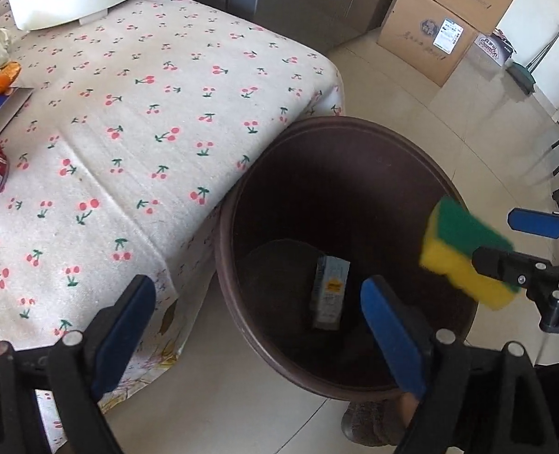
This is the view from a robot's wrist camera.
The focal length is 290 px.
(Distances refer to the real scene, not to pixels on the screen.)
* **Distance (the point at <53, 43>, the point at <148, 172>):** 26.9 cm.
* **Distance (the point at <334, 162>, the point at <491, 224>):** 66.6 cm.
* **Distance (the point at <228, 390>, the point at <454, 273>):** 38.1 cm.
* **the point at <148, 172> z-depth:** 16.1 cm.
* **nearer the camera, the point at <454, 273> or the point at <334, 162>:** The point at <454, 273>.
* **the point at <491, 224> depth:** 66.3 cm.
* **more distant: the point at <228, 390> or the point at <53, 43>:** The point at <228, 390>.
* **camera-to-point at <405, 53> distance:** 86.8 cm.
